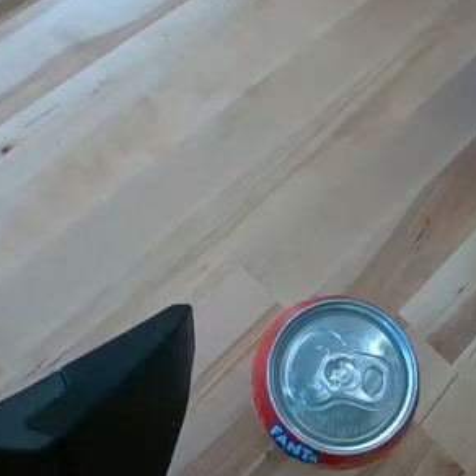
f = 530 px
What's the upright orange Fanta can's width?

My estimate is 60 mm.

